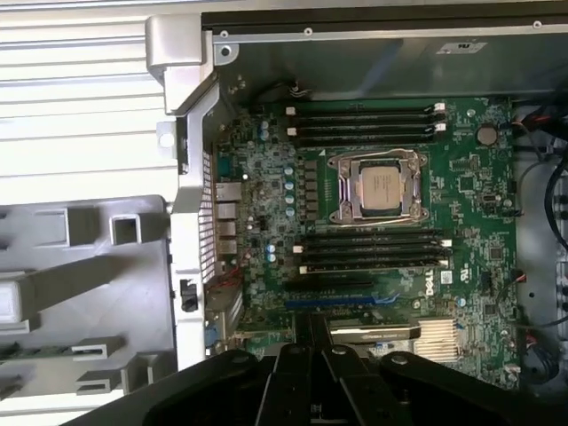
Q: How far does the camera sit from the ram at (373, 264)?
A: 35.6 cm.
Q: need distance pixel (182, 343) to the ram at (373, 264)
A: 21.4 cm.
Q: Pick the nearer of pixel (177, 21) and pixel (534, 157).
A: Pixel (177, 21).
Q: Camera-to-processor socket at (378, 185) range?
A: 35.1 cm.
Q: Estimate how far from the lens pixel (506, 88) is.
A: 33.6 cm.
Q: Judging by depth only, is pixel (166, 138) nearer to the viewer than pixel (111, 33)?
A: Yep.
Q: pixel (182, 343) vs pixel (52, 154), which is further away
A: Pixel (52, 154).
